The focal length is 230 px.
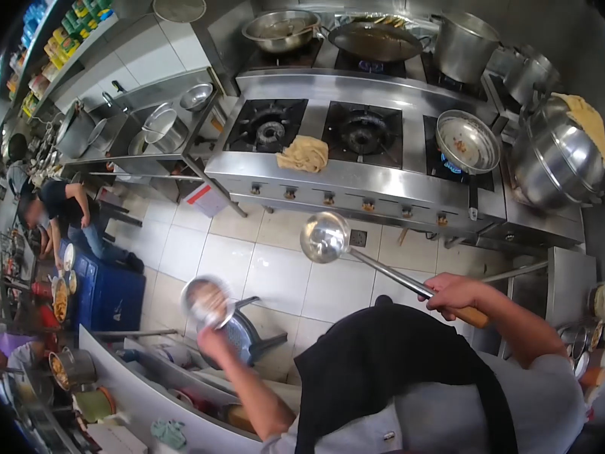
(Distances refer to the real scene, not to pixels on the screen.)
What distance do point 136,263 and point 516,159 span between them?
2.59m

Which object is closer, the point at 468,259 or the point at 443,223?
the point at 443,223

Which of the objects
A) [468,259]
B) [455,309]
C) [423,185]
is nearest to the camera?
[455,309]

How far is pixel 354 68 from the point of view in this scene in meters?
0.86

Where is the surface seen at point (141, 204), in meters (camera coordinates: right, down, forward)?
(-1.563, -0.215, 1.857)

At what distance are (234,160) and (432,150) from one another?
2.515 feet

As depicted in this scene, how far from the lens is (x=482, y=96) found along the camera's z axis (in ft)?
2.17

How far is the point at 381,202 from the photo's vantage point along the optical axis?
0.84 meters

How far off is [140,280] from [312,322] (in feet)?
4.83

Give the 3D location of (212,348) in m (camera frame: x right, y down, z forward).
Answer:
(-0.219, 0.292, 0.478)

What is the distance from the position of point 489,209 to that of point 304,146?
0.83 meters

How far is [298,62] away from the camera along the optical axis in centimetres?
83.7

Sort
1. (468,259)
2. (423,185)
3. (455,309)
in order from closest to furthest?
1. (455,309)
2. (423,185)
3. (468,259)

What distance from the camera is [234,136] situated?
2.947ft

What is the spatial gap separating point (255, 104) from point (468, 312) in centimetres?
108.2

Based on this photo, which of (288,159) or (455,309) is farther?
(288,159)

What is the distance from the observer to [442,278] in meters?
0.39

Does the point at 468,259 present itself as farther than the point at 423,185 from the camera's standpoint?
Yes

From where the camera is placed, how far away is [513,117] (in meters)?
0.61

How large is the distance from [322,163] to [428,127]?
0.47 m

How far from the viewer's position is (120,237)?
5.901 feet

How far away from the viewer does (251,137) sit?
0.96 m

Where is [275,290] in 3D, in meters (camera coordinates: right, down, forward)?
(-0.177, 0.414, 1.476)
